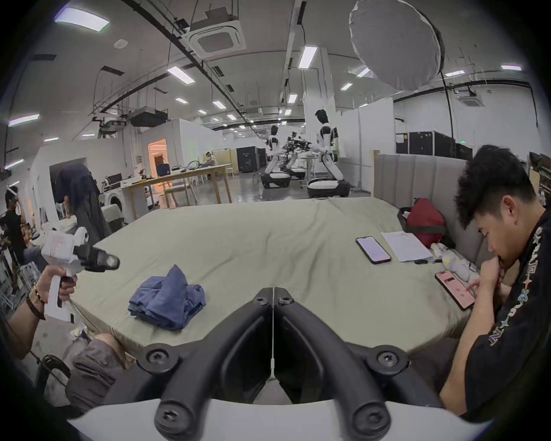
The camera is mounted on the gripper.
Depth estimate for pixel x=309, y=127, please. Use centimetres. 541.2 centimetres
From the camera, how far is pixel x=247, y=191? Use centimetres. 421.2 centimetres
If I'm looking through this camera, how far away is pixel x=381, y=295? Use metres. 0.350 metres
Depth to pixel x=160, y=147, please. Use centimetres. 601.2 centimetres
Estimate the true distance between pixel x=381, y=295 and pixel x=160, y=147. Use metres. 8.703 metres
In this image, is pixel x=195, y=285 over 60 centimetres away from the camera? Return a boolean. false
